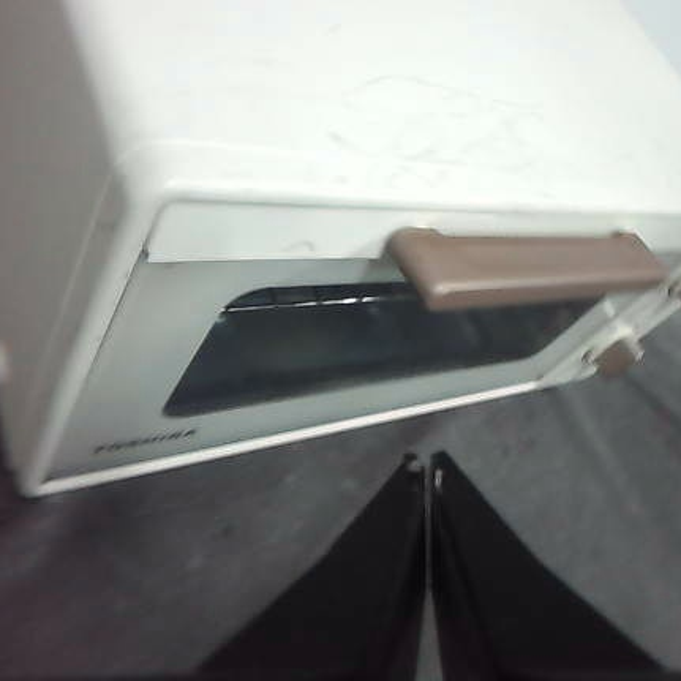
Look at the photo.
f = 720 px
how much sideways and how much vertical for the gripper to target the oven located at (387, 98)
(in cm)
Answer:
1.5 centimeters to the left, then 5.1 centimeters up
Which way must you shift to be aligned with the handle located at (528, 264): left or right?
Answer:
right
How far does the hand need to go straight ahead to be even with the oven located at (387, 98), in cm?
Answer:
14.3 centimeters
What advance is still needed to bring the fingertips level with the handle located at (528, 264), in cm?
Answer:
13.4 centimeters
